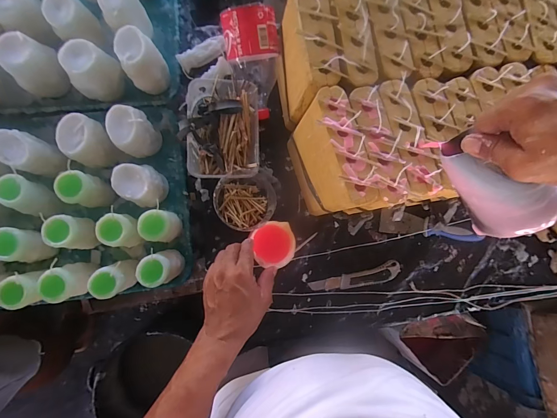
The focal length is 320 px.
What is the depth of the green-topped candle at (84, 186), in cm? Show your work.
Endpoints: (54, 180), (114, 199)
True size ~ 11.0 cm
Size in the image = sqrt((114 - 54)**2 + (199 - 180)**2) = 63 px
Depth = focal length * true size / size in the image = 320 * 11.0 / 63 = 55.9 cm
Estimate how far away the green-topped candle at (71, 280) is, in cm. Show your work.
Endpoints: (38, 279), (97, 268)
True size ~ 10.5 cm
Size in the image = sqrt((97 - 38)**2 + (279 - 268)**2) = 60 px
Depth = focal length * true size / size in the image = 320 * 10.5 / 60 = 56.0 cm
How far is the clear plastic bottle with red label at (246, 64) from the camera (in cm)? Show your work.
Endpoints: (246, 5), (265, 119)
True size ~ 21.3 cm
Size in the image = sqrt((265 - 246)**2 + (119 - 5)**2) = 116 px
Depth = focal length * true size / size in the image = 320 * 21.3 / 116 = 58.8 cm
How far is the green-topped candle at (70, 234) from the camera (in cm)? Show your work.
Endpoints: (40, 234), (97, 240)
True size ~ 9.8 cm
Size in the image = sqrt((97 - 40)**2 + (240 - 234)**2) = 57 px
Depth = focal length * true size / size in the image = 320 * 9.8 / 57 = 55.0 cm
